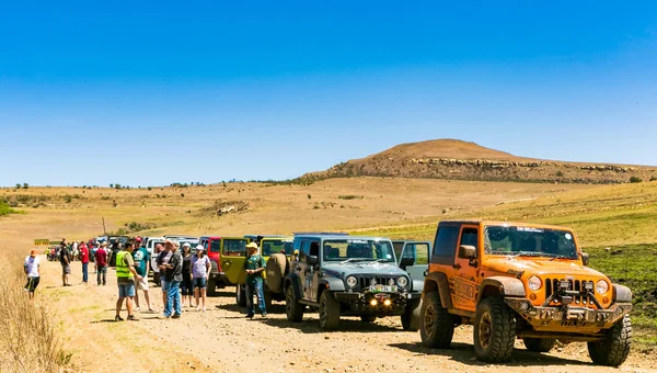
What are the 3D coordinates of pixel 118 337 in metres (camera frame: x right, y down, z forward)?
(-4.00, 2.87, 16.31)

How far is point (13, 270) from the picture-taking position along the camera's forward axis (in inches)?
1357

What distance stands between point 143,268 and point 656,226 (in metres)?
32.0

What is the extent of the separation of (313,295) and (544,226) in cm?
596

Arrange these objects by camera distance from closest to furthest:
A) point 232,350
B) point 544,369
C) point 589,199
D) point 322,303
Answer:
point 544,369 → point 232,350 → point 322,303 → point 589,199

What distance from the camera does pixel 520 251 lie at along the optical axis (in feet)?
43.1

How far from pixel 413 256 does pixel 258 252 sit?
389 centimetres

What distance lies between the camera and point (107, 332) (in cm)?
1714

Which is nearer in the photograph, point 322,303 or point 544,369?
point 544,369

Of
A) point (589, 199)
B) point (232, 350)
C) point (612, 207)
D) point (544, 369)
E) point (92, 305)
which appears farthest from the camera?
point (589, 199)

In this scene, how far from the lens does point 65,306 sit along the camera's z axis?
23641mm

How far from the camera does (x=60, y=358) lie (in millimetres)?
13633

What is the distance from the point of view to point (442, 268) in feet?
47.2

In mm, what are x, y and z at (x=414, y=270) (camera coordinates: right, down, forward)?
(1930, 1881, 19203)

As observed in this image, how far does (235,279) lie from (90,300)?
5.04 m

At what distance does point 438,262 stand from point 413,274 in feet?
15.3

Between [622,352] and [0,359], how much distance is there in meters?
9.28

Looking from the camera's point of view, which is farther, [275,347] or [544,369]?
[275,347]

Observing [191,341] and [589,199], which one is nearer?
[191,341]

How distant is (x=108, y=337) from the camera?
16500 millimetres

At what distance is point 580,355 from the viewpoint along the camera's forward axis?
14.4 meters

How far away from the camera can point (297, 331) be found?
679 inches

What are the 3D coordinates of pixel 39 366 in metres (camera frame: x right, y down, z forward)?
(-3.96, 2.47, 11.75)
